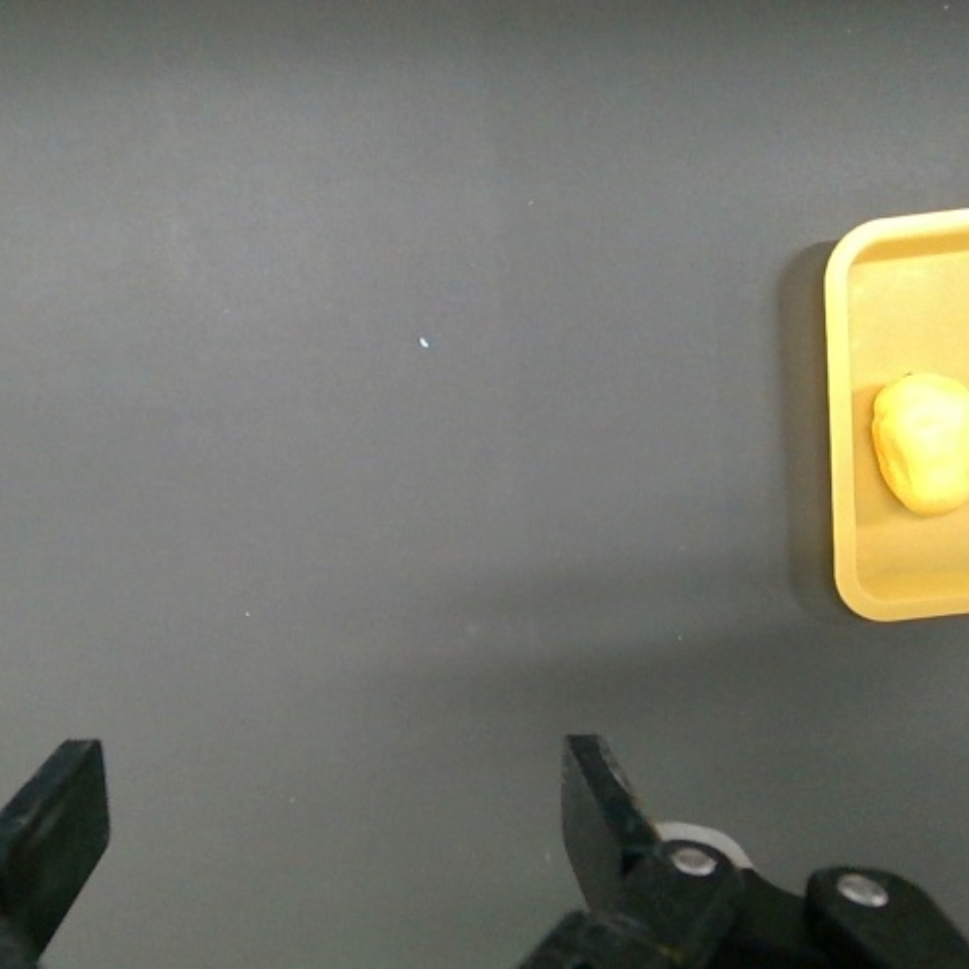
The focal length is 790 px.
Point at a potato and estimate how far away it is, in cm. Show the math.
Location: (929, 433)
Edges: (928, 374), (928, 513)
Size in pixels = 513 - 374 = 139 px
True size ~ 9.0 cm
Depth = focal length * true size / size in pixels = 790 * 9.0 / 139 = 51.2 cm
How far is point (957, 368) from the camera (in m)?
0.526
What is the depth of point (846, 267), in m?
0.498
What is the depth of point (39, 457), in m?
0.545
